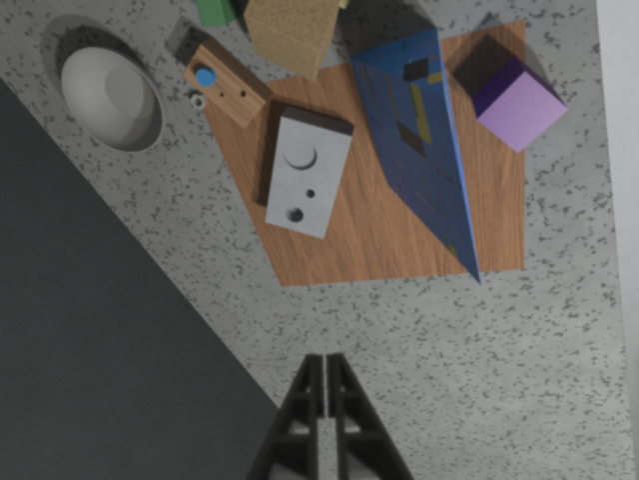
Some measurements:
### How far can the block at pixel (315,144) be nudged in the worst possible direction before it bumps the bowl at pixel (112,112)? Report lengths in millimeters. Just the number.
109

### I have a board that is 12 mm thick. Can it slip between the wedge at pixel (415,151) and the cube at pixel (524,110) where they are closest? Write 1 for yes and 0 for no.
1

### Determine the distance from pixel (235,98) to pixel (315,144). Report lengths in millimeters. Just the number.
81

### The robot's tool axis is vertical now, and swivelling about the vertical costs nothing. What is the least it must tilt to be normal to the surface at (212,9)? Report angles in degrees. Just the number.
0

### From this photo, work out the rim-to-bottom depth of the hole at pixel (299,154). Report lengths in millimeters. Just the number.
4

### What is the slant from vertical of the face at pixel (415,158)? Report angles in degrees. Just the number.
25

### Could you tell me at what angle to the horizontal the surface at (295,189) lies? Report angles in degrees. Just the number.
0

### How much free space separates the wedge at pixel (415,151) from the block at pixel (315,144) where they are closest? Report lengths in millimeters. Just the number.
13

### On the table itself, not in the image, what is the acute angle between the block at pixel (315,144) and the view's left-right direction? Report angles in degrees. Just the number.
78

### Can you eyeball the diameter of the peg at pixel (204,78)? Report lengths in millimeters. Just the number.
15

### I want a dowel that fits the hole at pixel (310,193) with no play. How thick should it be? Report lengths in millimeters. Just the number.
10

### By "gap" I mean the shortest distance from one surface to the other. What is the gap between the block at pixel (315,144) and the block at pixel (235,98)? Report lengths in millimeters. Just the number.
18

